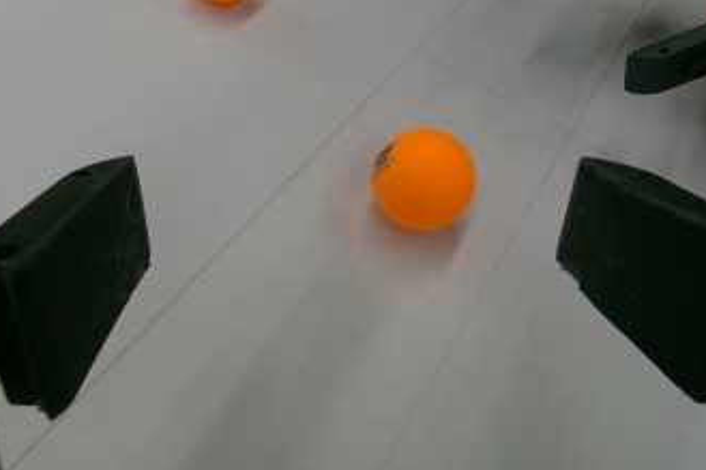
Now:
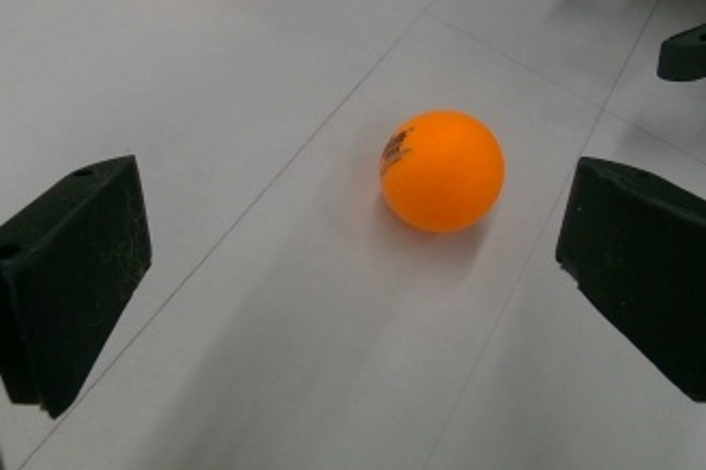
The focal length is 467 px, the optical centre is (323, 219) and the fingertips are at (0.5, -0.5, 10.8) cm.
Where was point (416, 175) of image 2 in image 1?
[402, 180]
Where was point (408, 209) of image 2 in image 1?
[396, 210]
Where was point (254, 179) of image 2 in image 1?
[263, 187]
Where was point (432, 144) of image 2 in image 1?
[415, 155]
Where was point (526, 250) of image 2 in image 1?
[500, 247]
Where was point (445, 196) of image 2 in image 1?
[425, 196]
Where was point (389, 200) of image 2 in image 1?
[380, 203]
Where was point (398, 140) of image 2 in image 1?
[386, 151]
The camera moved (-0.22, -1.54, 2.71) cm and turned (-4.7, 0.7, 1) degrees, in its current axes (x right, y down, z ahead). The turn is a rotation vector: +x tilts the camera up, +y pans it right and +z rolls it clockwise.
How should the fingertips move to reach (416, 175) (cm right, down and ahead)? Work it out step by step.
In image 1: (402, 180)
Lens distortion: small
Corrected for the turn = (402, 180) rotated by (4.7, -0.7, -1) degrees = (396, 140)
Disparity in y = 140 - 175 = -35 px
Pixels from centre = 140 - 219 = -79 px
Depth = (focal length * move down - pixels from centre * move ahead) / disparity = (467 * (-1.54) - (-79) * 2.71) / (-35) = (-719.18 - (-214.09)) / (-35) = -505.09 / (-35) = 14.4 cm
Right of the camera = (x - centre x) * depth / focal length = (416 - 323) * 14.4 / 467 = 2.9 cm
Down from the camera = (y - centre y) * depth / focal length = (175 - 219) * 14.4 / 467 = -1.4 cm
Offset = (right, down, depth) - fingertips = (2.9, -1.4, 14.4) - (0.5, -0.5, 10.8) = (2.4, -0.9, 3.6) cm
Between the fingers? no
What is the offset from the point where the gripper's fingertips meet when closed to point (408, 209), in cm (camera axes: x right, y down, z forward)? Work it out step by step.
In image 1: (396, 210)
Lens distortion: small
Corrected for the turn = (396, 210) rotated by (4.7, -0.7, -1) degrees = (390, 170)
Disparity in y = 170 - 209 = -39 px
Pixels from centre = 170 - 219 = -49 px
Depth = (focal length * move down - pixels from centre * move ahead) / disparity = (467 * (-1.54) - (-49) * 2.71) / (-39) = (-719.18 - (-132.79)) / (-39) = -586.39 / (-39) = 15.0 cm
Right of the camera = (x - centre x) * depth / focal length = (408 - 323) * 15.0 / 467 = 2.7 cm
Down from the camera = (y - centre y) * depth / focal length = (209 - 219) * 15.0 / 467 = -0.3 cm
Offset = (right, down, depth) - fingertips = (2.7, -0.3, 15.0) - (0.5, -0.5, 10.8) = (2.2, 0.2, 4.2) cm
Between the fingers? no
